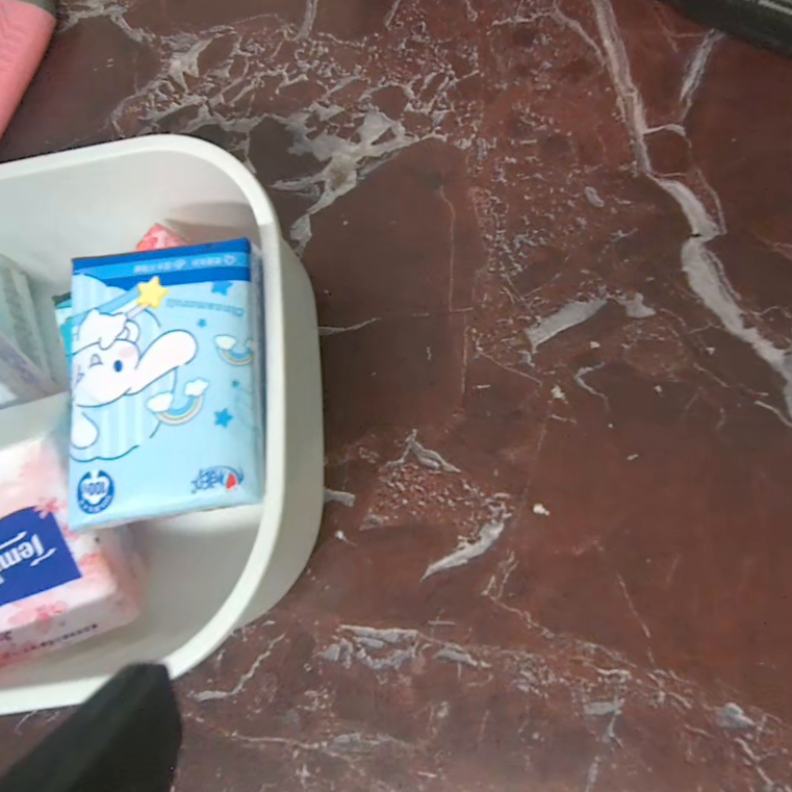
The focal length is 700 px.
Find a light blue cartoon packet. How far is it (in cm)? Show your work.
Position in the image: (161, 310)
Endpoints: (70, 384), (261, 384)
Apparent size = 261 − 70 = 191 px
Actual size ≈ 5.4 cm
Depth = focal length × actual size / apparent size = 700 × 5.4 / 191 = 19.8 cm
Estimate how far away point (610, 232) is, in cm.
28.1
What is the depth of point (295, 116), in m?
0.32
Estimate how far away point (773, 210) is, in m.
0.27
